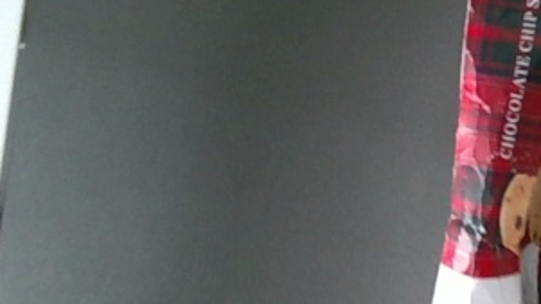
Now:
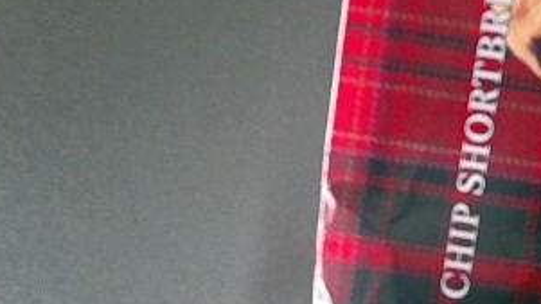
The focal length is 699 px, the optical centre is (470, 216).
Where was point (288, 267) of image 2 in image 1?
[414, 71]
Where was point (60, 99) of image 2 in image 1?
out of view
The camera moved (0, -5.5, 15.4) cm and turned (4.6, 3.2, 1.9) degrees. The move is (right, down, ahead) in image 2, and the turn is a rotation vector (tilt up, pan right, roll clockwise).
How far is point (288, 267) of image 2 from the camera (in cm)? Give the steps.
Same point in image 1: (414, 71)
Lens distortion: small
Corrected for the turn = (414, 71) rotated by (-4.6, -3.2, -1.9) degrees = (372, 131)
Shift in y = 131 - 267 = -136 px
Pixels from centre = 131 - 216 = -85 px
Depth = (focal length * move down - pixels from centre * move ahead) / shift = (699 * (-5.5) - (-85) * 15.4) / (-136) = (-3844.5 - (-1309)) / (-136) = -2535.5 / (-136) = 18.6 cm
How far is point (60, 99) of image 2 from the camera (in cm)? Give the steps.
Same point in image 1: out of view, so can't triangulate
Estimated depth ≈ 17.8 cm
